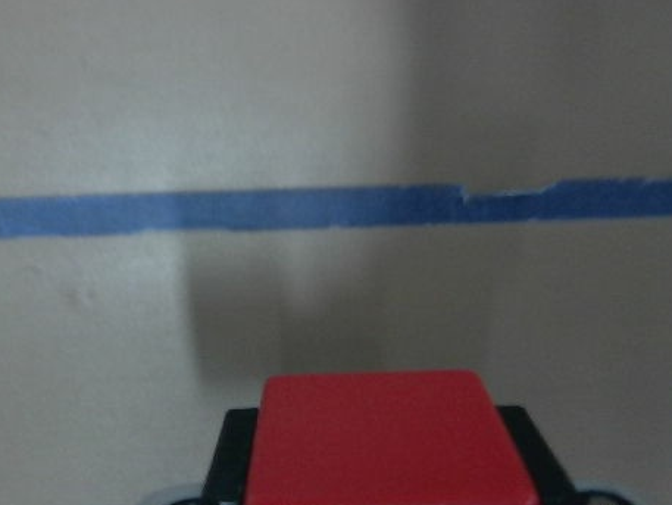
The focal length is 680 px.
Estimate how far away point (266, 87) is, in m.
0.18
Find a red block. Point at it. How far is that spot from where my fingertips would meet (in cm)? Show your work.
Where the fingertips would meet: at (372, 444), depth: about 16.0 cm
Red block: at (369, 461), depth: about 12.9 cm
Forward = object depth - fingertip depth = 12.9 - 16.0 = -3.1 cm
Right of the fingertips: about -0.3 cm
Down from the fingertips: about -0.8 cm
Distance = sqrt(forward^2 + right^2 + down^2) = sqrt((-3.1)^2 + (-0.3)^2 + (-0.8)^2) = 3.2 cm
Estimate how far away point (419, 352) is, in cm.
19.7
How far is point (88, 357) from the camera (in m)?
0.20
